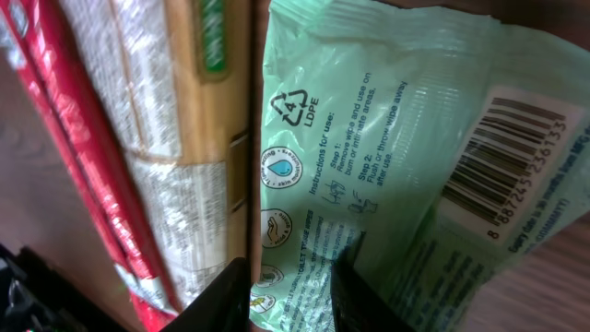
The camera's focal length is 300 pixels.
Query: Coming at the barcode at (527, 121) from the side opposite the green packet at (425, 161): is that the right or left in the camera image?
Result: right
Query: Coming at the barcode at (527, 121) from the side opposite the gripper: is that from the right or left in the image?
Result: right
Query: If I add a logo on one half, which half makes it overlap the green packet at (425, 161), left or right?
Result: right
